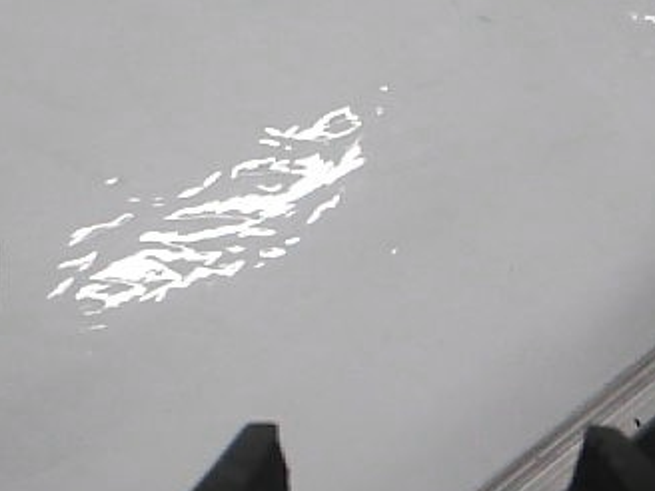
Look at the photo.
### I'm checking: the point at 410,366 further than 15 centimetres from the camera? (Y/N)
Y

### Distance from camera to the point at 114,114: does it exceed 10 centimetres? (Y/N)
Y

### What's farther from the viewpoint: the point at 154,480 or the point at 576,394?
point at 576,394

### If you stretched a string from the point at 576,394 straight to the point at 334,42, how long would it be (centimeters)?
13.2

